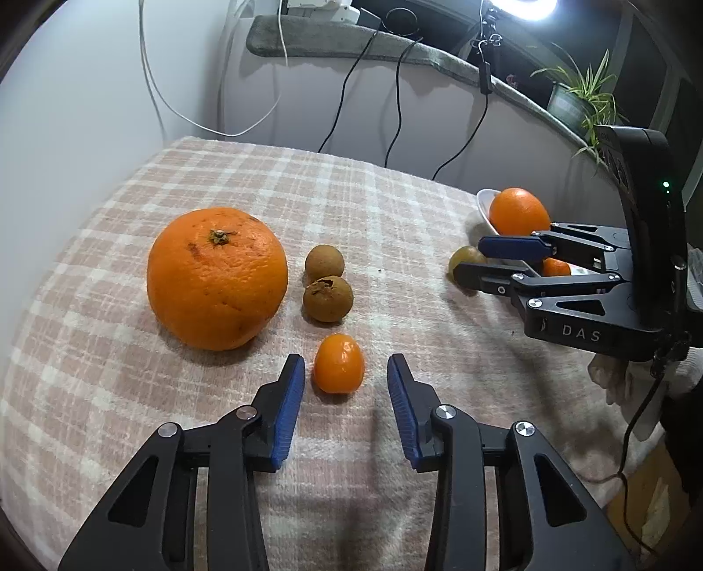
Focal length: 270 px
distance from camera to the small orange fruit near (338, 363):
11.5 cm
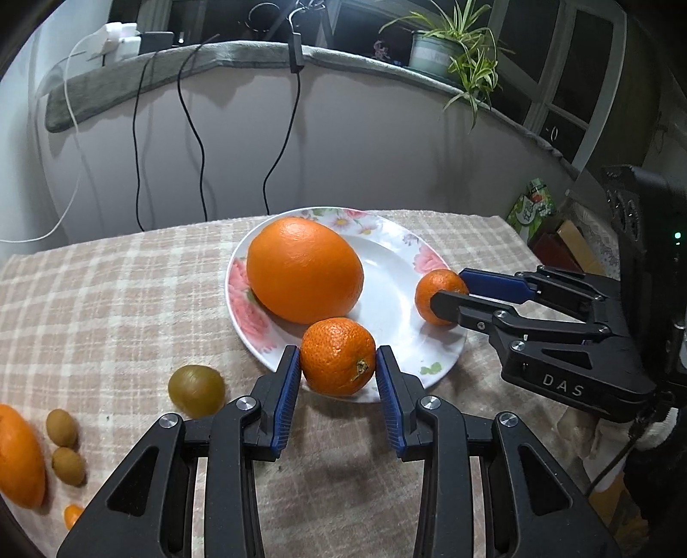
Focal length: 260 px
distance from camera to the white floral ceramic plate near (387, 309):
20.7 cm
